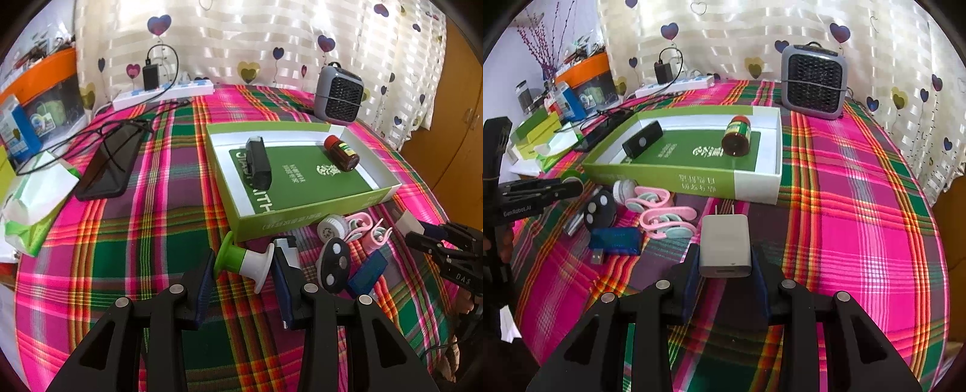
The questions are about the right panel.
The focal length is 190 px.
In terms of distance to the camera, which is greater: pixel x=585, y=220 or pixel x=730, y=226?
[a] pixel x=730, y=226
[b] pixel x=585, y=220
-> b
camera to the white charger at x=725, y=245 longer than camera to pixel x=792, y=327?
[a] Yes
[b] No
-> a
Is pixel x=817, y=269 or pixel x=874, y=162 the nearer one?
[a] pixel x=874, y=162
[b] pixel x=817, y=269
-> b
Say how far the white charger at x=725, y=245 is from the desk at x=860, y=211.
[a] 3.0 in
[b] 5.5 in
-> b
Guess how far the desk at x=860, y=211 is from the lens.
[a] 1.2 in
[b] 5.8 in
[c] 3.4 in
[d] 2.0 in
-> b
